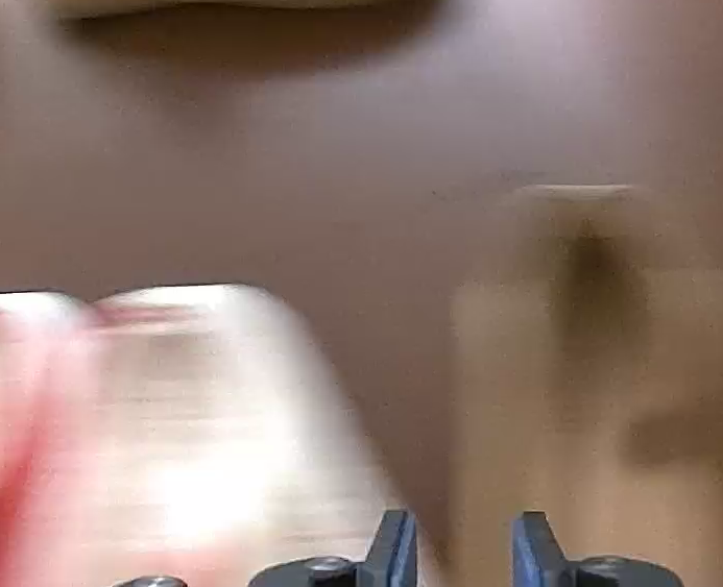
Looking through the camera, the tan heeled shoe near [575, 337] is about 28.3 centimeters away.
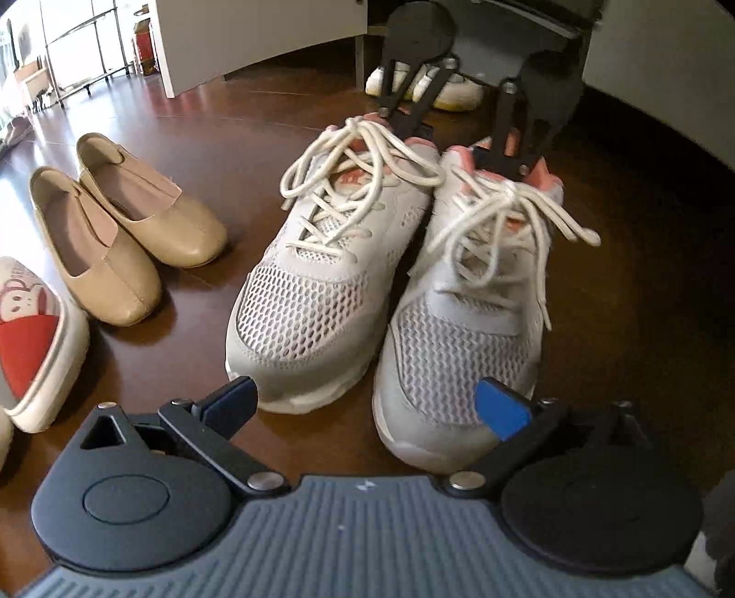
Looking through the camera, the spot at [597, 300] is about 26.6 centimeters away.
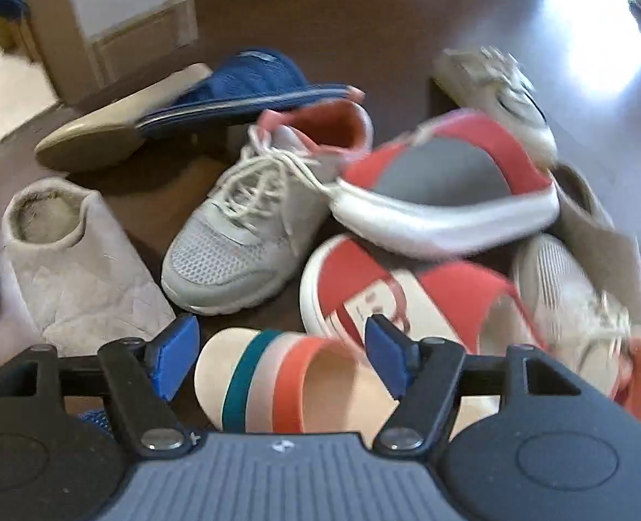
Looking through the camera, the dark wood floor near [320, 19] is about 59.1 centimeters away.
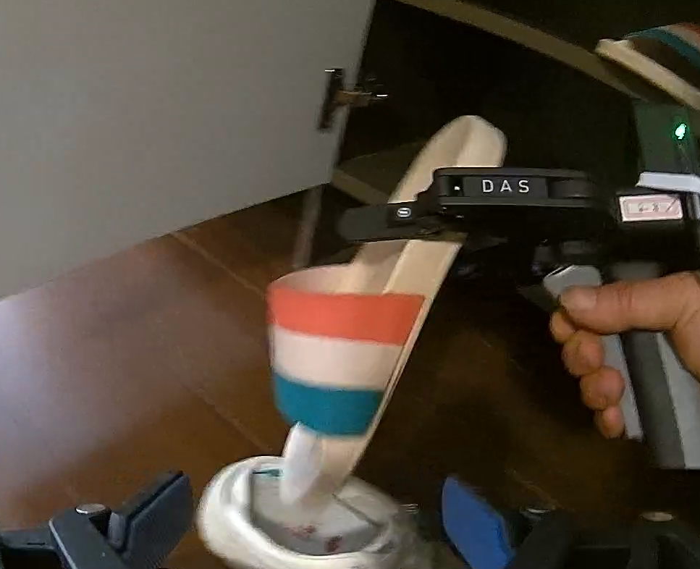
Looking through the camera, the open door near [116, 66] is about 28.7 centimeters away.
